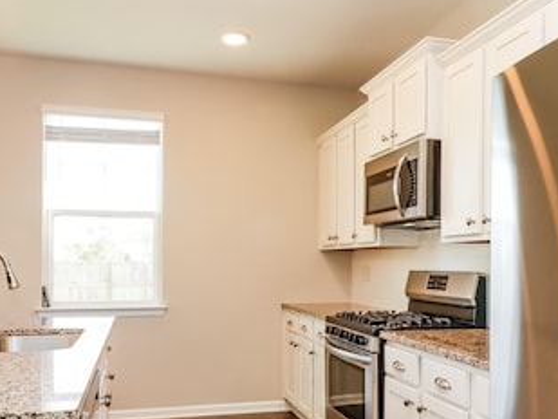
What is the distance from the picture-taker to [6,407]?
1.44 metres

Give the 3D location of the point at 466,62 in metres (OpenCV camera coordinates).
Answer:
(0.88, -0.68, 2.88)

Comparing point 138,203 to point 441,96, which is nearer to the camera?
point 441,96

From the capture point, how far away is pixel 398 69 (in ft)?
11.4

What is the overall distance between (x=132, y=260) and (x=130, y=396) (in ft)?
3.34

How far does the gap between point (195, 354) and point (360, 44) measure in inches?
103

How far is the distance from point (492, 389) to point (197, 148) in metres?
3.70

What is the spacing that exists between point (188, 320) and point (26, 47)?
226 centimetres

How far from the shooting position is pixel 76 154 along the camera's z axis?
4.92 metres

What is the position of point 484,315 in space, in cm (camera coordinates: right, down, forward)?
(106, 54, 313)

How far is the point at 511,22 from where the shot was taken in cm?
252

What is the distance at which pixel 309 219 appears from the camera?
5220 mm

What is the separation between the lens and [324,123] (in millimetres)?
5298

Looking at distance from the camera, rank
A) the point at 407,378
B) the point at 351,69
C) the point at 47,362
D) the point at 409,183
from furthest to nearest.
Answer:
the point at 351,69 > the point at 409,183 > the point at 407,378 > the point at 47,362

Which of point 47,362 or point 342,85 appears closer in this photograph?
point 47,362

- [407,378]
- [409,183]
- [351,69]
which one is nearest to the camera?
[407,378]

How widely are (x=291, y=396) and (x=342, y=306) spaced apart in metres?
0.79

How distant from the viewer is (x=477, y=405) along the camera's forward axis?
2138mm

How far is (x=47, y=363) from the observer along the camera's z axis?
6.64ft

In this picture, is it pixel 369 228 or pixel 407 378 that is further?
pixel 369 228

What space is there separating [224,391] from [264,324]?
60 centimetres

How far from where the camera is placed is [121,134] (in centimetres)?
498

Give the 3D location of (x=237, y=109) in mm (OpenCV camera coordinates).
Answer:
(-317, -799, 5147)
